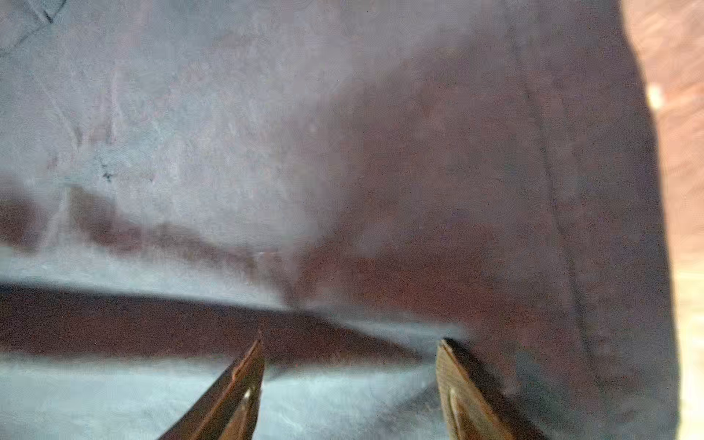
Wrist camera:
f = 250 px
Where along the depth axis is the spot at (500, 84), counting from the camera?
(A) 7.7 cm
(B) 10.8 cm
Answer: (A) 7.7 cm
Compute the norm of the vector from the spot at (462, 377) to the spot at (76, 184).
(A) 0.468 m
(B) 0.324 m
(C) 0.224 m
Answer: (C) 0.224 m
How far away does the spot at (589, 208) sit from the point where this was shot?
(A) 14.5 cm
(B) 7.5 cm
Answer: (B) 7.5 cm
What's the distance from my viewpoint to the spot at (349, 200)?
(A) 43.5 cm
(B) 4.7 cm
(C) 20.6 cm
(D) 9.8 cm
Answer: (D) 9.8 cm
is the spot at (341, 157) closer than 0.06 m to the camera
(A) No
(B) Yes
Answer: (A) No
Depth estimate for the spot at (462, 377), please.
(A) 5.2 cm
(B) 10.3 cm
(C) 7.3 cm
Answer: (C) 7.3 cm
